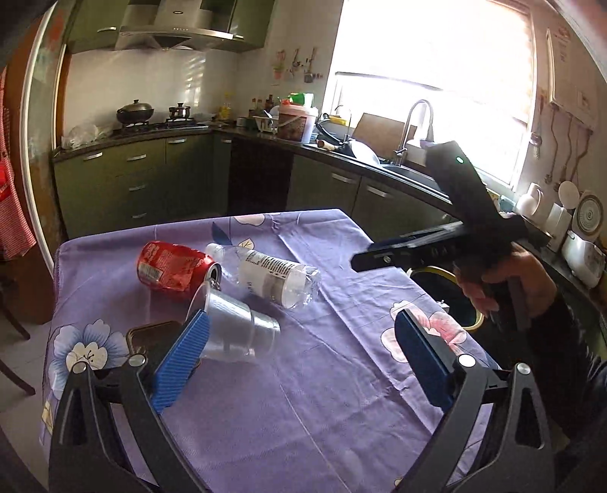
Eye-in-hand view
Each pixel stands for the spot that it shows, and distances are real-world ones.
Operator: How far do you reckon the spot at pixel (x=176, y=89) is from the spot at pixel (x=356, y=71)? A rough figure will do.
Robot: 1.5 meters
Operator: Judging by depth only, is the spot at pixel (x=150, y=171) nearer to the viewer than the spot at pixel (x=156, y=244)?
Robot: No
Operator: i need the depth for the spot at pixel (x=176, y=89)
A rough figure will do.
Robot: 1.5 meters
